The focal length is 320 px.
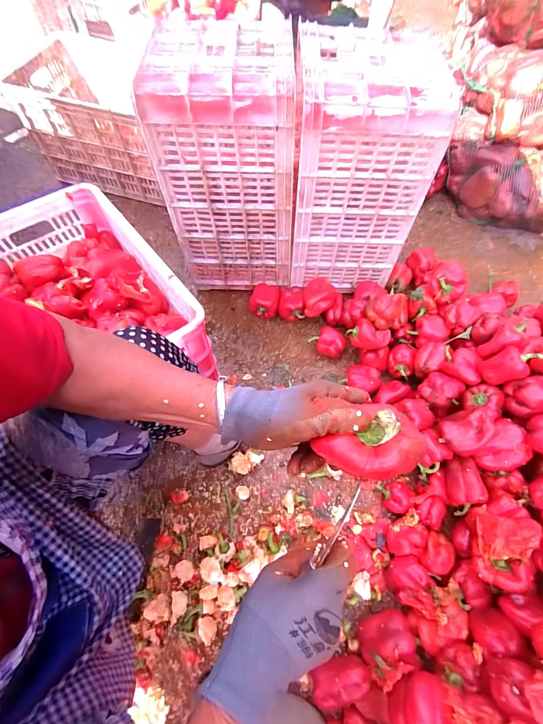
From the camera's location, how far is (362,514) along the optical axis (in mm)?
686

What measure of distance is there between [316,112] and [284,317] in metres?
0.48

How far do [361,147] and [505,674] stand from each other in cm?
93.1

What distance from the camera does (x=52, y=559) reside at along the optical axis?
337mm

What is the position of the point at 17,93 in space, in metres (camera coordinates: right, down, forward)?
(-0.793, -0.826, 1.140)

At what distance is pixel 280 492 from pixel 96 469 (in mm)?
454

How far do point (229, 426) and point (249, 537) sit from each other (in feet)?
1.70

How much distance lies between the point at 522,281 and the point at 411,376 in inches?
24.09

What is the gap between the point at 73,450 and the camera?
0.36 meters

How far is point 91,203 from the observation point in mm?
769

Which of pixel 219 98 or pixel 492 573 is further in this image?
pixel 219 98

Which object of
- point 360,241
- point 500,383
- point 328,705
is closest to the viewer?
point 328,705

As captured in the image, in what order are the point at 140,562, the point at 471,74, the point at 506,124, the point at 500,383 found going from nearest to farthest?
the point at 140,562, the point at 500,383, the point at 506,124, the point at 471,74

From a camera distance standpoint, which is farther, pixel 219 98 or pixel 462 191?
pixel 462 191

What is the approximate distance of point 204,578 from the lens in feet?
2.01

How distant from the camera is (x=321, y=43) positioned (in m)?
0.73

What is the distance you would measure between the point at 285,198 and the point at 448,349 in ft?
1.70

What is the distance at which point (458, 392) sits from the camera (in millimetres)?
686

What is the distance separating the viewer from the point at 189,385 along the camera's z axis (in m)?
0.30

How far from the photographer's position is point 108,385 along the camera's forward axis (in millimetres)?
302

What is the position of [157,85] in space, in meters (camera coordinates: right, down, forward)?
(-0.200, -0.486, 0.635)

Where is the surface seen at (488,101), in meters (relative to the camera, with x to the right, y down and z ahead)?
(0.721, -0.847, 1.100)

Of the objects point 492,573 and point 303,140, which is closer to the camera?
point 492,573
